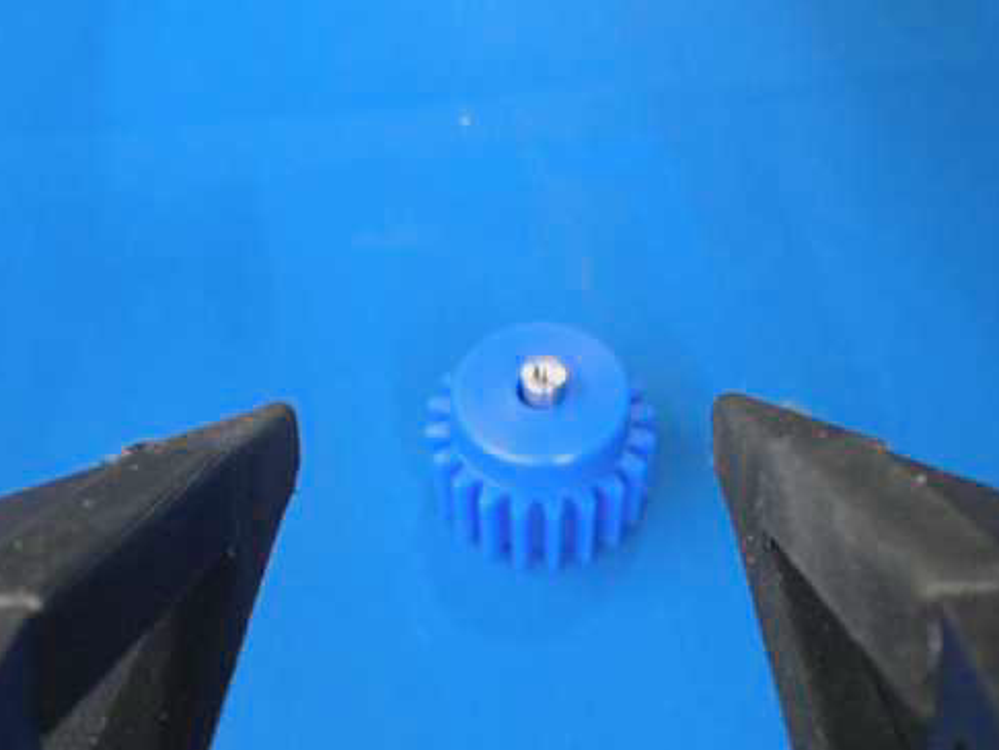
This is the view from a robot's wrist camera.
Would the blue gear make it through a 3 inches-wide passage? (Y/N)
Answer:
Y.
What depth would a depth sensor at the camera report for the blue gear?
Answer:
14 inches.
